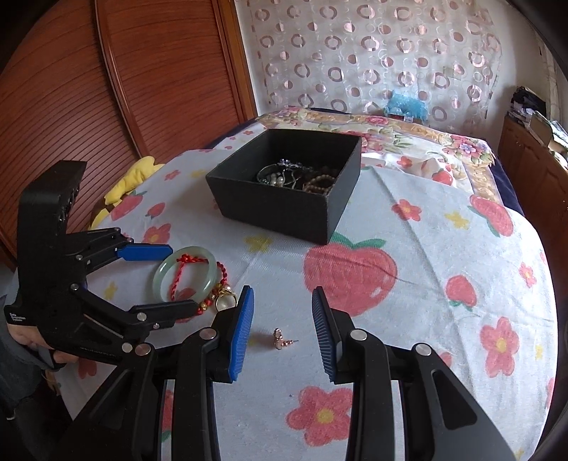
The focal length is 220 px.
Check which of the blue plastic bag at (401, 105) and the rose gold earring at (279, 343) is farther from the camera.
the blue plastic bag
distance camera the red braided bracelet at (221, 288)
6.8 inches
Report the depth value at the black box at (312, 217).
6.8 inches
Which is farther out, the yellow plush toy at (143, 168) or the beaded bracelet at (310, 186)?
the yellow plush toy
